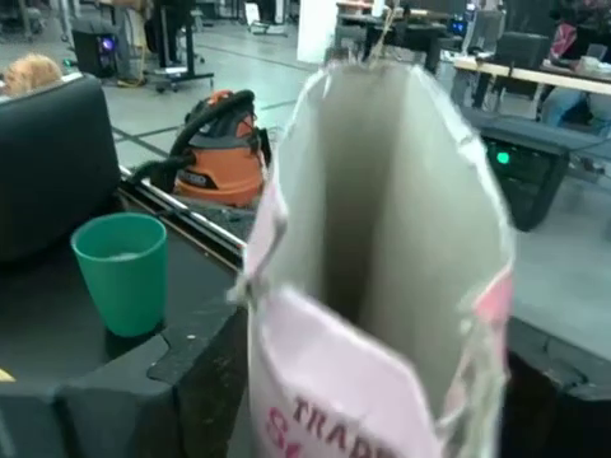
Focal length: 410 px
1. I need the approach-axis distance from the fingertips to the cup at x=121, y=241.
0.276 m
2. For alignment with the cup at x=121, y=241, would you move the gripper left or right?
left
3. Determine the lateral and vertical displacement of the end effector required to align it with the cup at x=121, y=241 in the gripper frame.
0.190 m left / 0.095 m down
